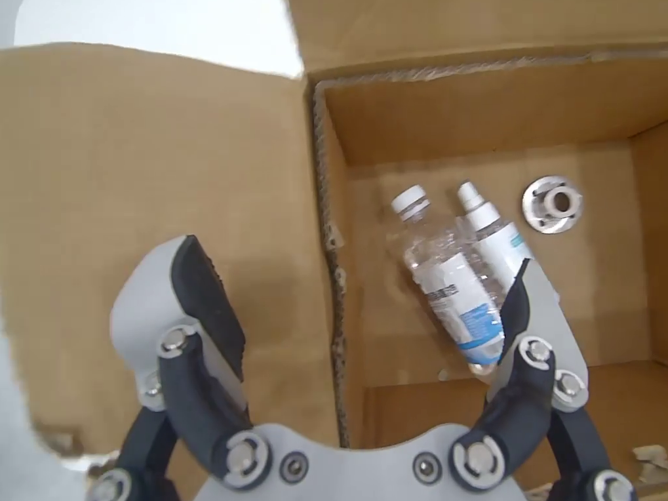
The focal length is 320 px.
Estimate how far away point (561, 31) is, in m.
0.16
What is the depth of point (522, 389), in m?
0.07
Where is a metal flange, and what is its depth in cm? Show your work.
Position in the image: (550, 204)
Edge pixels: (530, 184), (572, 226)
Size in the image = √((572 - 530)² + (226 - 184)²) = 59 px
Actual size ≈ 5.9 cm
Depth = focal length × actual size / size in the image = 320 × 5.9 / 59 = 32.0 cm
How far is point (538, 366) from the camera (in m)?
0.08
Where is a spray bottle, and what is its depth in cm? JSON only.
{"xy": [490, 229], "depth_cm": 28.2}
